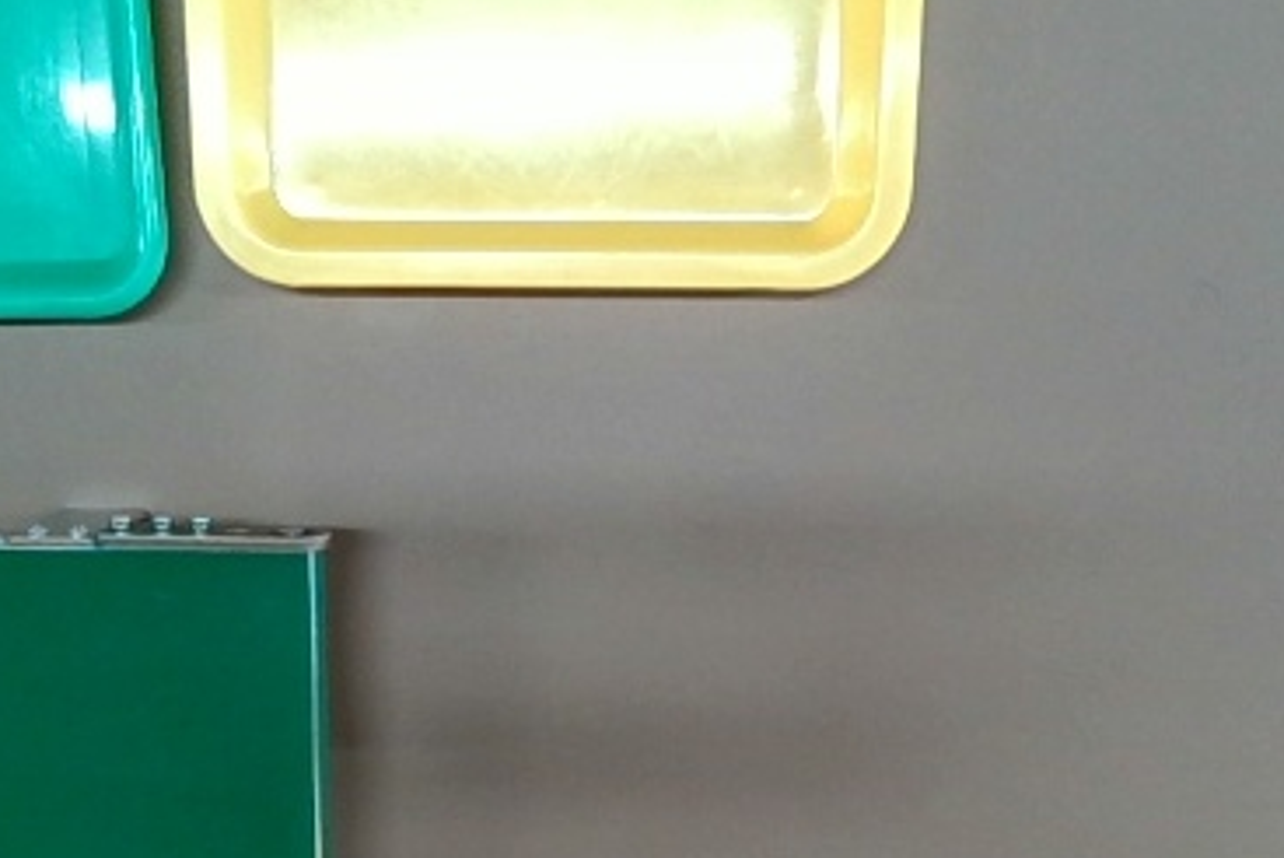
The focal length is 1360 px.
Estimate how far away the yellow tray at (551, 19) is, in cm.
49.5
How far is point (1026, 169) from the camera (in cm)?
52.1
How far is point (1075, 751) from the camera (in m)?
0.575
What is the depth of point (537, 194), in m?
0.525
